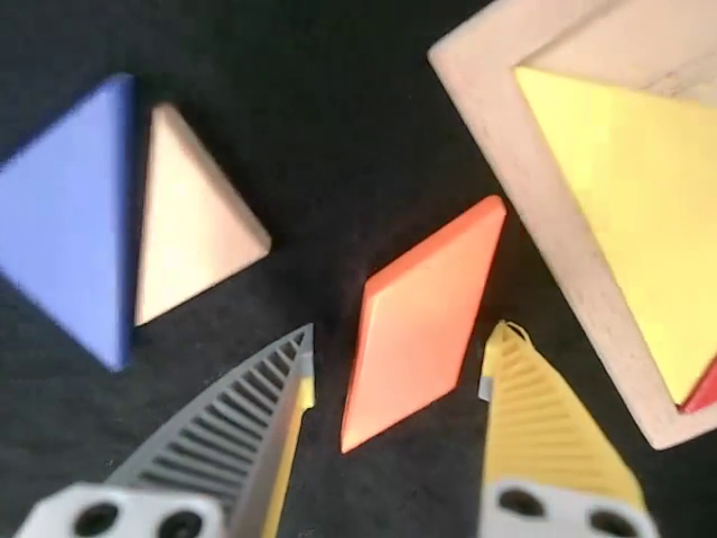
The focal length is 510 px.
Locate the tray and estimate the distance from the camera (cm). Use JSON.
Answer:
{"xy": [538, 191], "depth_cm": 9.9}

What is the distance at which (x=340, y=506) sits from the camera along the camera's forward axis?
5.90 inches

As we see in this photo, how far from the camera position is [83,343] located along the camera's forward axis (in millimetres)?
117

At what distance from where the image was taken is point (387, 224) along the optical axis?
0.11 metres

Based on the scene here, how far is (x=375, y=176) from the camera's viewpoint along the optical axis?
0.10 m

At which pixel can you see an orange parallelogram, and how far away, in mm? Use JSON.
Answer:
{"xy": [420, 319], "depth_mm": 110}

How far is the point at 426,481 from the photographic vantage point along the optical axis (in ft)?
0.48

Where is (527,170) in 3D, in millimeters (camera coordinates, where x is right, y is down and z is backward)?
(34, -17, -97)

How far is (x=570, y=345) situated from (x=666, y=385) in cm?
2.6

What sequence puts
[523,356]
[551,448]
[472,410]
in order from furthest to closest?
[472,410]
[523,356]
[551,448]

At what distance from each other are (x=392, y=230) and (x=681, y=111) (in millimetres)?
57

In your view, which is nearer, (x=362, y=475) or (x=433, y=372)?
(x=433, y=372)

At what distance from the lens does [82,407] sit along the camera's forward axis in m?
0.13

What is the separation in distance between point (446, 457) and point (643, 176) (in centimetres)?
8.8

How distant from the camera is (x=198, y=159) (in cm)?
9.4

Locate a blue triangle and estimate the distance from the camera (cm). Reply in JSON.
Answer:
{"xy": [67, 214], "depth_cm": 9.5}

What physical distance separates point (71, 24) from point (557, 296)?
0.362 feet

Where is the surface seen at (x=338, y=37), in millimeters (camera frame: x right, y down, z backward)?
(-1, -39, -89)

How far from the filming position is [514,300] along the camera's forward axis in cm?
11.7

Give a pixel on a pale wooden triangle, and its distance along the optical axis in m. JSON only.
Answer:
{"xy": [192, 230], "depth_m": 0.097}

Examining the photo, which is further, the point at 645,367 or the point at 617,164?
the point at 645,367
